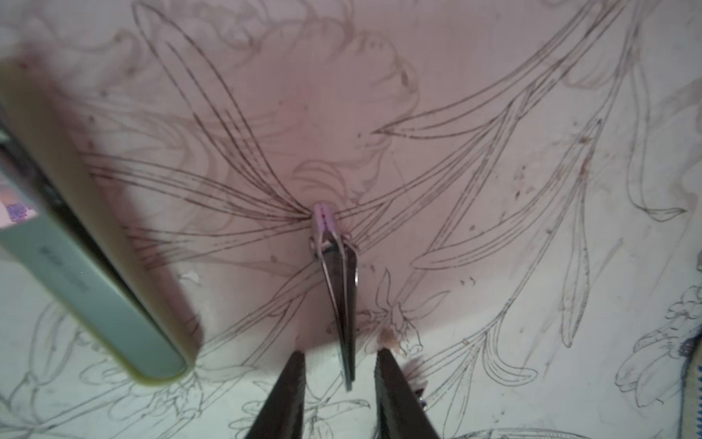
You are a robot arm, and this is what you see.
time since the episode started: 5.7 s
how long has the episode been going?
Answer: it's been going for 5.7 s.
Is it the table at pixel (499, 109) or the spot at (487, 293) that's farther from the camera?
Answer: The spot at (487, 293)
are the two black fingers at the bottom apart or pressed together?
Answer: apart
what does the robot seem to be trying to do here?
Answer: pick up the small metal clip
Estimate the camera's range to the spot at (507, 65). Give it in centimetres.
Answer: 8.1 cm
the depth at the spot at (140, 361) in centimetres?
Answer: 7.5 cm
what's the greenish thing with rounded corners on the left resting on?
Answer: the surface with the floral line pattern
What's the depth of the spot at (452, 297) in this frame in centimetres?
Answer: 10.3 cm
